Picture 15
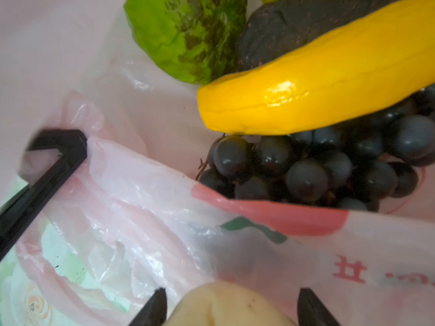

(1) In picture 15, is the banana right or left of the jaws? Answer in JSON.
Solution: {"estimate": "right"}
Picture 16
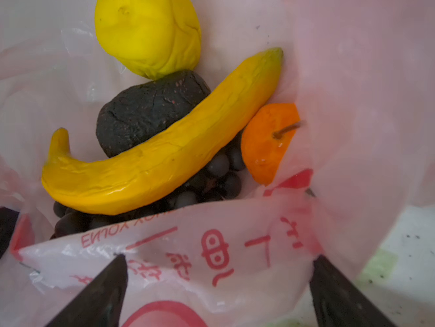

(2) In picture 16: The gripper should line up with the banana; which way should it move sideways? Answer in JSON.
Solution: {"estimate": "left"}
